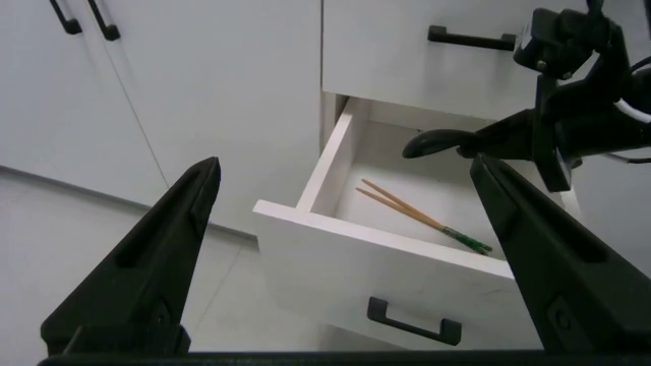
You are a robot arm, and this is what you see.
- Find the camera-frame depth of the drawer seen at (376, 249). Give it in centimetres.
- The drawer seen at (376, 249) lies at roughly 32.9cm from the camera.
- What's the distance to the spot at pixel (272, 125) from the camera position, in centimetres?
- The distance between the lens and the spot at pixel (272, 125) is 56.7cm.
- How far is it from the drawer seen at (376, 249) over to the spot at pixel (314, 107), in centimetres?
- As the crow flies, the drawer seen at (376, 249) to the spot at pixel (314, 107) is 27.6cm.
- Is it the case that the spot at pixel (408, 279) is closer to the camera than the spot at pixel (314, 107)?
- yes
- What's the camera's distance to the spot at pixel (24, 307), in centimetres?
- By my estimate, the spot at pixel (24, 307) is 78.8cm from the camera.
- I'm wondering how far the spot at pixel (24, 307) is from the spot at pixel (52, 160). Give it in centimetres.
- A straight line from the spot at pixel (52, 160) to the spot at pixel (24, 307) would be 35.9cm long.
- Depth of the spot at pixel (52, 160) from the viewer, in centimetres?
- From where the picture was taken, the spot at pixel (52, 160) is about 84.9cm away.
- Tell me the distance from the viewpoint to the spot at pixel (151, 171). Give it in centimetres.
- The distance between the lens and the spot at pixel (151, 171) is 75.4cm.
